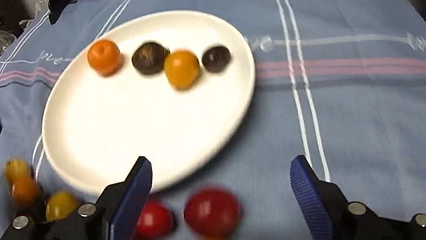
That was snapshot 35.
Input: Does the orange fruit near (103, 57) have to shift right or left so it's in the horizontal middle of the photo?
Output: right
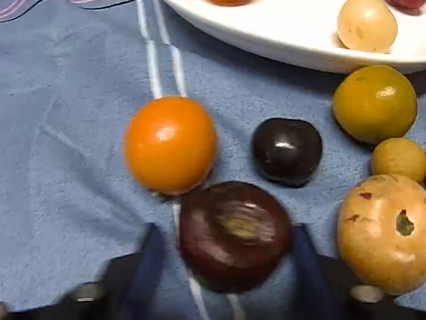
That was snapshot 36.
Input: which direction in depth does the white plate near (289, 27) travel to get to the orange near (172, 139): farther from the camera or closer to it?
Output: closer
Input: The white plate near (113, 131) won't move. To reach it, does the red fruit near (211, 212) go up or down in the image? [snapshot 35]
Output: up
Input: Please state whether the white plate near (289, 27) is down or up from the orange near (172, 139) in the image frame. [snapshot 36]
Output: up
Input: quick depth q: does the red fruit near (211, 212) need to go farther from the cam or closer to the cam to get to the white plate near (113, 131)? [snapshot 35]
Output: farther
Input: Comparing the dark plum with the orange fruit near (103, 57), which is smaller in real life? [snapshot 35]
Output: the dark plum
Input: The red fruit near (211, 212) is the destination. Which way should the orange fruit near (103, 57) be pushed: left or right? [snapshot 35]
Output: right
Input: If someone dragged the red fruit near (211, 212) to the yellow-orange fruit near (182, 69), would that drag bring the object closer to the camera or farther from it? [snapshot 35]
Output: farther
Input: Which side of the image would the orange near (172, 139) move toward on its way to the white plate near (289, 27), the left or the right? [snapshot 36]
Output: right
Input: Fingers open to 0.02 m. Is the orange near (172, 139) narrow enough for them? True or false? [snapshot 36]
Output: false
